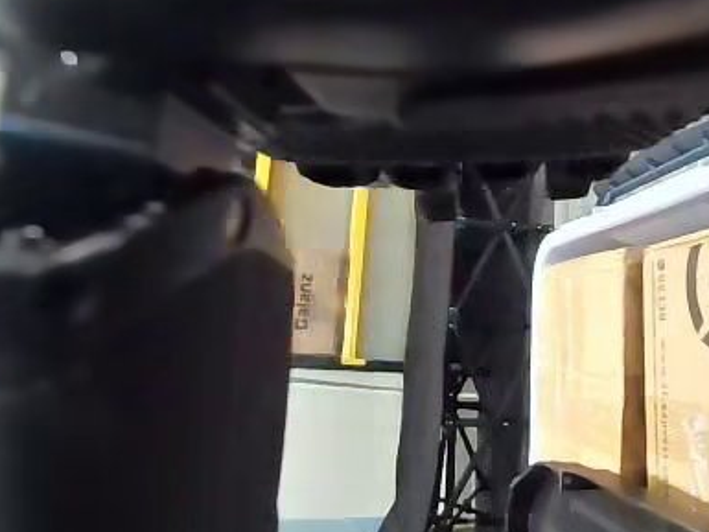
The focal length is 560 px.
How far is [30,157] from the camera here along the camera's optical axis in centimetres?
5.5

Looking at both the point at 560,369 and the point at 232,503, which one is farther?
the point at 560,369

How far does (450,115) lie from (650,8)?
2.2 centimetres

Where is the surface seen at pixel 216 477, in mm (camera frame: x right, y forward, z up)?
(-14, 59, -22)

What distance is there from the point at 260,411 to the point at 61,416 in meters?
0.022

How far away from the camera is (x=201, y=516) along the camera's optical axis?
58 mm

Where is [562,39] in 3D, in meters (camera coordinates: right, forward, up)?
(0.020, 0.052, 0.022)

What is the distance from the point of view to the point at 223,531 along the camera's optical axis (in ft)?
0.199

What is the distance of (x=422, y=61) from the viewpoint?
56 mm

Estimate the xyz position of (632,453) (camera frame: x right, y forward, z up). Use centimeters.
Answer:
(18.9, 35.7, -12.8)

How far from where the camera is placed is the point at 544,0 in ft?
0.161

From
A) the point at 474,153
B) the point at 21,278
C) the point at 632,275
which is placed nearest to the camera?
the point at 21,278

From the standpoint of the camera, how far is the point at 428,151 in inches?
2.73

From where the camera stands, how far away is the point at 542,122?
0.063 m

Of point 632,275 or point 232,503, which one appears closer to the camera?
point 232,503

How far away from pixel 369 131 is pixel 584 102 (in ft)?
0.080

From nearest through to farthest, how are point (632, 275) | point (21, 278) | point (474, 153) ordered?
point (21, 278) → point (474, 153) → point (632, 275)

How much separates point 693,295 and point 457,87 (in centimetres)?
33.4

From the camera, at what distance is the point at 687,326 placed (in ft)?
1.065

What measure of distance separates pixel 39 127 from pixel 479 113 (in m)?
0.044

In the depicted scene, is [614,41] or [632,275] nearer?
[614,41]

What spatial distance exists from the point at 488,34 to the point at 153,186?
0.035 meters

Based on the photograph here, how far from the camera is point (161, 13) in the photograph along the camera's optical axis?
0.176ft
